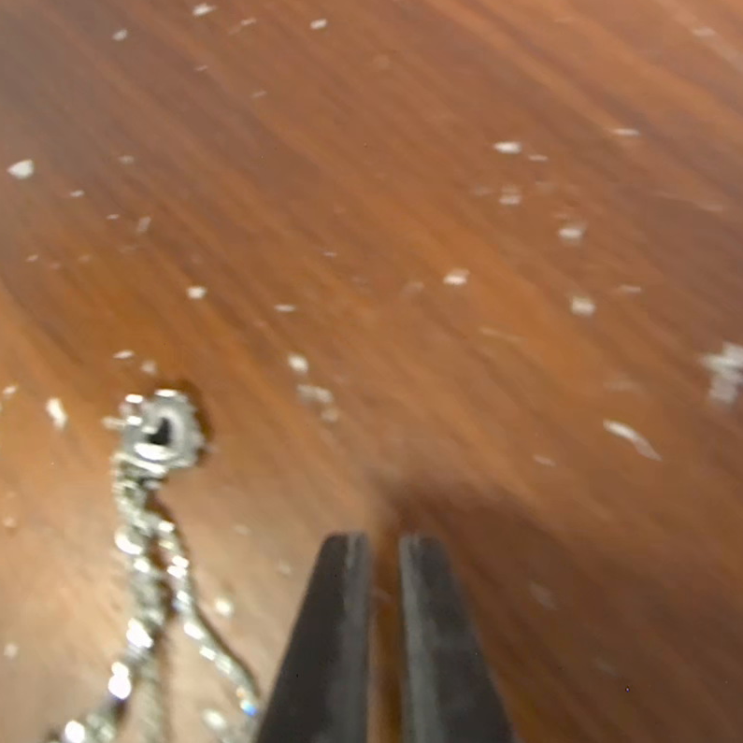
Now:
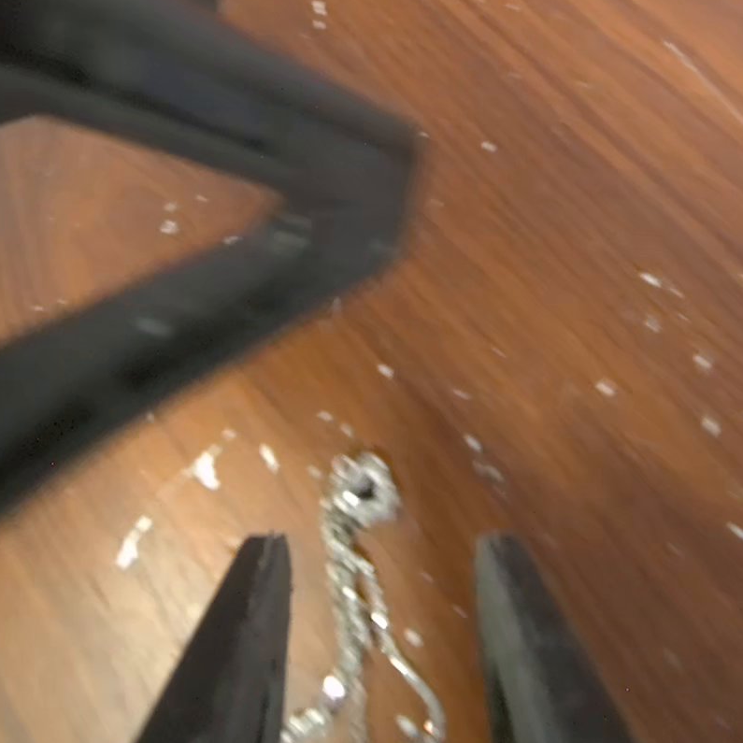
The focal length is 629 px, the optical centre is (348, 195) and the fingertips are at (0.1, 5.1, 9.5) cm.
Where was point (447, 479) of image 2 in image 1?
[267, 411]
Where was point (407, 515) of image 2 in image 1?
[217, 458]
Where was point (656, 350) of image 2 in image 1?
[515, 227]
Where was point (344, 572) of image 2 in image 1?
[138, 537]
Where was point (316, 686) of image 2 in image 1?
[101, 684]
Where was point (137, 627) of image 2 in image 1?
out of view
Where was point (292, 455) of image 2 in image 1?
[83, 406]
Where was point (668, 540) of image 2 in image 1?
[533, 450]
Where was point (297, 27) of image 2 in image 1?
out of view
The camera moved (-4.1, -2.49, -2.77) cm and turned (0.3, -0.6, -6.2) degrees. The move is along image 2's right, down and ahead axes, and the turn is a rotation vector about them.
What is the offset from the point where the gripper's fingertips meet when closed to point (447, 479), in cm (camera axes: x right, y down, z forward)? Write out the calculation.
In image 1: (267, 411)
Lens distortion: small
Corrected for the turn = (267, 411) rotated by (-0.3, 0.6, 6.2) degrees = (251, 405)
Parallax in x = 251 - 447 = -196 px
Pixels from centre = 251 - 348 = -97 px
Depth = (focal length × move right - pixels from centre × move ahead) / parallax = (629 × (-4.1) - (-97) × (-2.77)) / (-196) = (-2578.9 - 268.69) / (-196) = -2847.59 / (-196) = 14.5 cm
Right of the camera ≈ 2.3 cm
Down from the camera ≈ 6.1 cm
Offset = (right, down, depth) - fingertips = (2.3, 6.1, 14.5) - (0.1, 5.1, 9.5) = (2.2, 1.0, 5.0) cm
Would the fingertips close on that exact spot? no
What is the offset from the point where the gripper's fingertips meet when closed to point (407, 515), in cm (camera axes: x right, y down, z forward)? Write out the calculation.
In image 1: (217, 458)
Lens distortion: small
Corrected for the turn = (217, 458) rotated by (-0.3, 0.6, 6.2) degrees = (196, 446)
Parallax in x = 196 - 407 = -211 px
Pixels from centre = 196 - 348 = -152 px
Depth = (focal length × move right - pixels from centre × move ahead) / parallax = (629 × (-4.1) - (-152) × (-2.77)) / (-211) = (-2578.9 - 421.04) / (-211) = -2999.94 / (-211) = 14.2 cm
Right of the camera ≈ 1.3 cm
Down from the camera ≈ 6.8 cm
Offset = (right, down, depth) - fingertips = (1.3, 6.8, 14.2) - (0.1, 5.1, 9.5) = (1.2, 1.7, 4.7) cm
Would the fingertips close on that exact spot? no
